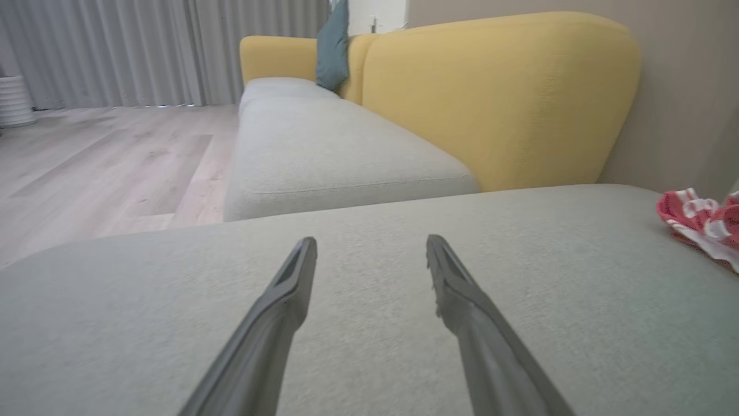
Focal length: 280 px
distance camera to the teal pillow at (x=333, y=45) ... 1.608 meters
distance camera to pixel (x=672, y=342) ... 0.207 meters
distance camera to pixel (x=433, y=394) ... 0.170 meters
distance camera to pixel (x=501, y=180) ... 0.665 meters
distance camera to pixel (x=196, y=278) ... 0.252 meters
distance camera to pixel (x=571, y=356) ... 0.194 meters
